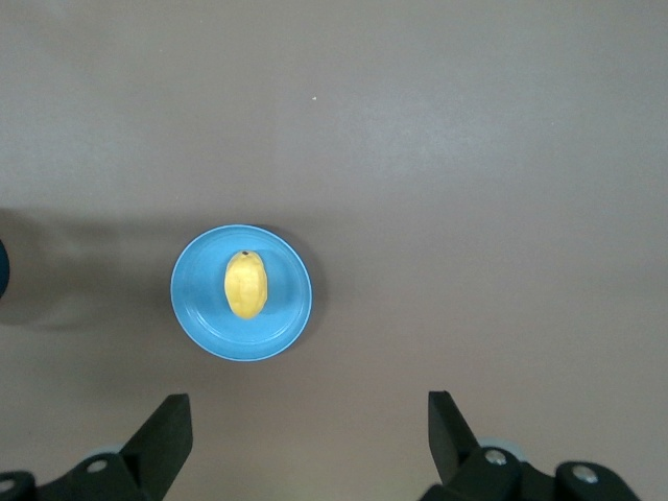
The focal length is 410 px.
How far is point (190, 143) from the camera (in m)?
0.55
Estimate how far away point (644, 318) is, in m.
0.57
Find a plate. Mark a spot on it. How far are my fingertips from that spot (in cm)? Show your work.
Where the fingertips would meet: pixel (309, 399), depth ≈ 16.4 cm
Plate: pixel (228, 336), depth ≈ 58.5 cm
Ahead = object depth − fingertip depth = 58.5 − 16.4 = 42.1 cm
Right of the fingertips ≈ -14.6 cm
Down from the fingertips ≈ 6.3 cm
Total distance = √(ahead² + right² + down²) = √(42.1² + (-14.6)² + 6.3²) = 45.0 cm
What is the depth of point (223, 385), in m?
0.61
